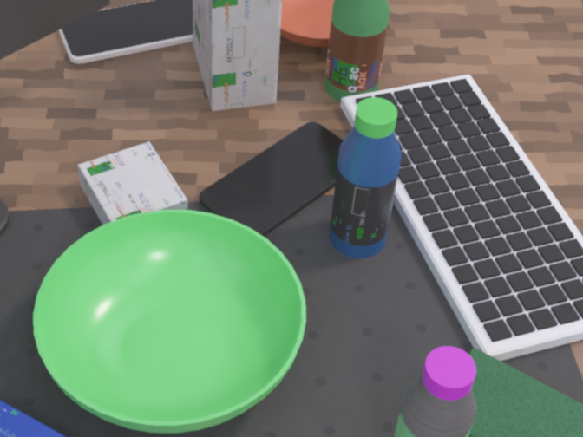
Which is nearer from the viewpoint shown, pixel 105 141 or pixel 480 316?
pixel 480 316

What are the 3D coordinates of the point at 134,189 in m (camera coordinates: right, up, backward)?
(-0.128, 0.024, -0.839)

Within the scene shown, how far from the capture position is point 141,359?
752mm

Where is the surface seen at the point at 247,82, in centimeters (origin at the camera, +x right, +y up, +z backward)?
(-3.9, 12.2, -93.2)

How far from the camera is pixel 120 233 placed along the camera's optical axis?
786mm

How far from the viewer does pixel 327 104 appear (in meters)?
0.96

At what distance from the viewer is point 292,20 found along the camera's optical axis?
1041 millimetres

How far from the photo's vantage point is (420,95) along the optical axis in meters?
0.95

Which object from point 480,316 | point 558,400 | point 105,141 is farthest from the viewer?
point 105,141

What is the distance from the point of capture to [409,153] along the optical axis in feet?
2.95

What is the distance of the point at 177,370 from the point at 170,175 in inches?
7.08

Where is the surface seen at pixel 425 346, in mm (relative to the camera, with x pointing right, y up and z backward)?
(101, -96, -780)

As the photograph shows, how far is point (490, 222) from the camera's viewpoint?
0.85 m

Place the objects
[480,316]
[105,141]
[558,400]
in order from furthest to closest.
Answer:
1. [105,141]
2. [480,316]
3. [558,400]

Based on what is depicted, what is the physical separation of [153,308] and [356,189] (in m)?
0.18

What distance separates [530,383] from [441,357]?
13.9 cm

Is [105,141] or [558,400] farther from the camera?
[105,141]

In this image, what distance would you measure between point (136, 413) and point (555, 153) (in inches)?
17.78

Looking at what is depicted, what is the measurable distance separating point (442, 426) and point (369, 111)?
9.47 inches

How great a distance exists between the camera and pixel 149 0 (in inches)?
41.67

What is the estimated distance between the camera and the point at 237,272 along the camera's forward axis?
793 mm

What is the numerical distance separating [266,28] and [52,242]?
10.17 inches
